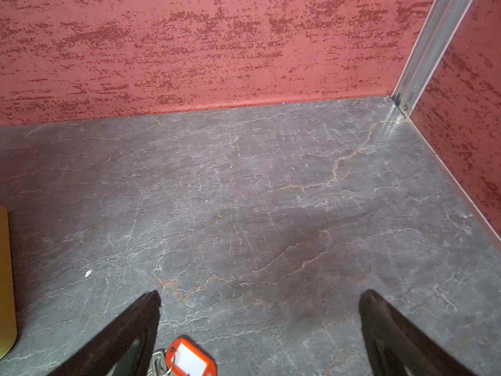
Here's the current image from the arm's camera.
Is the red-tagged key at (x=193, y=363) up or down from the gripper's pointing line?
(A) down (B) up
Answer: A
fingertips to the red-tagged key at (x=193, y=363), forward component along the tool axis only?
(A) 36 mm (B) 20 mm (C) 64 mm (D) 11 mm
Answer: A
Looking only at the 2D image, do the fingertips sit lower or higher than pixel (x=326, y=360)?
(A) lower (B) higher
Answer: B
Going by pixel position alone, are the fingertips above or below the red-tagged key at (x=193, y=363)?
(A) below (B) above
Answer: B
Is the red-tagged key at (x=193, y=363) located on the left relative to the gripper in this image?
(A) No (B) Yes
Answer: B
